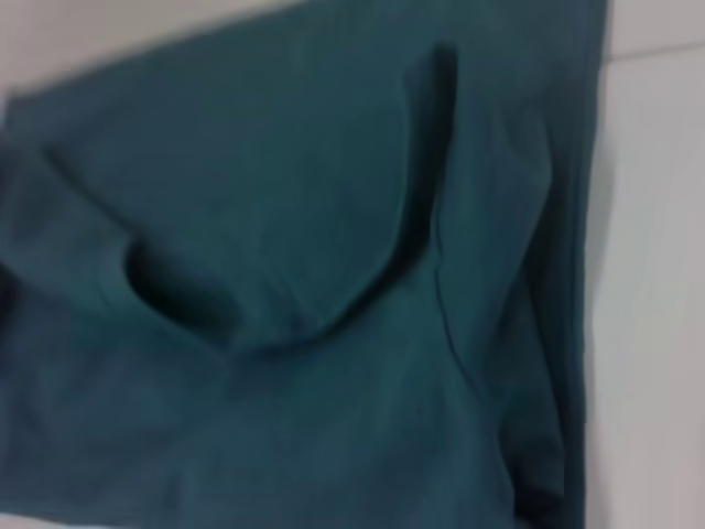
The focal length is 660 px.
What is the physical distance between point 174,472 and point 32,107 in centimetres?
41.5

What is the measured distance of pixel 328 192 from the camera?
0.39 metres

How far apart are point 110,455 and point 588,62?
32.5cm

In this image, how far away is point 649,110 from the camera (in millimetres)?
320

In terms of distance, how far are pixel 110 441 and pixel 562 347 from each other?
0.24 meters

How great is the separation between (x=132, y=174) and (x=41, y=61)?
277 millimetres

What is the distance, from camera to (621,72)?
33.7 cm

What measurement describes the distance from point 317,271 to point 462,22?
0.591 feet

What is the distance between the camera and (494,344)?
10.83 inches

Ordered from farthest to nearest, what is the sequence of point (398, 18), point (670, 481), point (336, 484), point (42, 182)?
point (42, 182)
point (398, 18)
point (336, 484)
point (670, 481)

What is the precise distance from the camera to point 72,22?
68.4 centimetres

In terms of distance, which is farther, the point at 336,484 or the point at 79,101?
the point at 79,101

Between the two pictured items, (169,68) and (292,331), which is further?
(169,68)

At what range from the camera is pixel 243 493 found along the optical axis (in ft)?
1.02

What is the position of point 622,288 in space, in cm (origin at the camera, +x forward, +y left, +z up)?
(28.5, -11.2, -0.9)

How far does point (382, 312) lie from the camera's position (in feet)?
1.06

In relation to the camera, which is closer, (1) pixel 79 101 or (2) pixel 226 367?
(2) pixel 226 367

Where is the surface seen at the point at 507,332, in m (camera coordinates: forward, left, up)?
(0.279, -0.062, -0.027)

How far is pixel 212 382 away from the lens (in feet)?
1.16

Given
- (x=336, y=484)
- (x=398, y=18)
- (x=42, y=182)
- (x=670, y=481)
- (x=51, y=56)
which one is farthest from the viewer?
(x=51, y=56)

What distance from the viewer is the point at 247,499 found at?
309 mm

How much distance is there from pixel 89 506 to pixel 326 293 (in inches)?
6.40

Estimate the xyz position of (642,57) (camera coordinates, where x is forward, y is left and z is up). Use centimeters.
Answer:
(33.6, -14.2, 10.4)
